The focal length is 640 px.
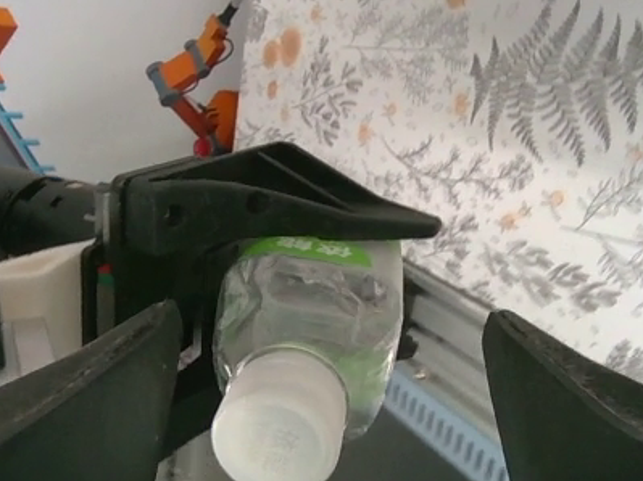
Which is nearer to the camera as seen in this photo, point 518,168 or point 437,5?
point 518,168

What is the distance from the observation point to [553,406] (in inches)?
3.95

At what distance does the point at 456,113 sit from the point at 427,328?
172 millimetres

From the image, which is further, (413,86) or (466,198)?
(413,86)

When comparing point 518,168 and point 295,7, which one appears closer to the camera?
point 518,168

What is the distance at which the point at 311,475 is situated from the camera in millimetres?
153

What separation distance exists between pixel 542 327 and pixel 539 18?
0.663ft

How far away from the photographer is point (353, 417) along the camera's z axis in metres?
0.185

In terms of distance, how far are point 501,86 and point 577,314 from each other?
0.162 m

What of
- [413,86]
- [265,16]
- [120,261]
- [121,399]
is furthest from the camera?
[265,16]

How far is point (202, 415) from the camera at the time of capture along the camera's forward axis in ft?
0.753

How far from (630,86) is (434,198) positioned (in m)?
0.173

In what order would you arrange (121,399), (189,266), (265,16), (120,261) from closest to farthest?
1. (121,399)
2. (120,261)
3. (189,266)
4. (265,16)

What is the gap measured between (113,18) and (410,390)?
520mm

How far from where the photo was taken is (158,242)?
0.633ft

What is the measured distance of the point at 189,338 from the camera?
23.6 centimetres

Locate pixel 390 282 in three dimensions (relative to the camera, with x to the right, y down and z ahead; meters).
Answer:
(0.023, 0.014, 0.211)

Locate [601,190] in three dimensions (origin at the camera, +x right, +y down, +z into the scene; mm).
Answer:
(168, -30, 375)

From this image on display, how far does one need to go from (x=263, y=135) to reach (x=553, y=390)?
636 millimetres

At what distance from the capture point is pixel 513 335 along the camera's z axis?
0.407 feet

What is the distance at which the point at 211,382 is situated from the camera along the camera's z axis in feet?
0.758

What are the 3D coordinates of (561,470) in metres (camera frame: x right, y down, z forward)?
(0.037, 0.036, 0.097)

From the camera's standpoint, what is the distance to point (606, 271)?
375 millimetres
